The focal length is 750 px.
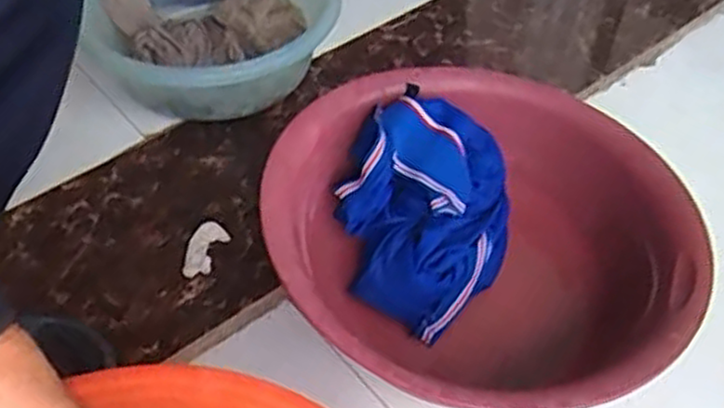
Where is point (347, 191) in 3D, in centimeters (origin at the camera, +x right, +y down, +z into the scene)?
(-1.4, -1.2, 70.9)

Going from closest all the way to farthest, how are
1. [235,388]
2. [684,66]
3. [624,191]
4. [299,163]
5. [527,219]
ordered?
[235,388], [299,163], [624,191], [527,219], [684,66]

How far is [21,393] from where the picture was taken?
33.9 centimetres

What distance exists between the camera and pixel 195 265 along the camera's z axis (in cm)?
72.9

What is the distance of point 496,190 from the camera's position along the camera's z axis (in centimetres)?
72.5

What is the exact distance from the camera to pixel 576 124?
738 mm

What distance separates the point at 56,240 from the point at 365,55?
0.441 m

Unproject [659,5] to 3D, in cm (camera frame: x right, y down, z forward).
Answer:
(42.9, -28.7, 107.7)

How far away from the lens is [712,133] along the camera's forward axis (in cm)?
87.4

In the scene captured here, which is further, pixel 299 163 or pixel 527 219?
pixel 527 219

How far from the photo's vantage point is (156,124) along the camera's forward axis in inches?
34.62

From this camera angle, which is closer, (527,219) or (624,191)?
(624,191)

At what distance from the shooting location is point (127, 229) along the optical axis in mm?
768

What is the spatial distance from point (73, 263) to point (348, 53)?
432 mm

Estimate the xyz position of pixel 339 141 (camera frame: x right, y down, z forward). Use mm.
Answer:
(-22, -60, 714)

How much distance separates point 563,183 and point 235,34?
429mm

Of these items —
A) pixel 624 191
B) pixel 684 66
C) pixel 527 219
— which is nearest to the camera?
pixel 624 191

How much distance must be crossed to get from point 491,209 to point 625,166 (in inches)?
5.23

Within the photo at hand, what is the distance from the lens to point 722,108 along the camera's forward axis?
0.907 meters

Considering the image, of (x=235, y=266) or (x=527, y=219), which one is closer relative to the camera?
(x=235, y=266)

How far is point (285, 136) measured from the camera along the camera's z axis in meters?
0.677

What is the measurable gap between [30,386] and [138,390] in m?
0.179

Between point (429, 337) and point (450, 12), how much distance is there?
524mm
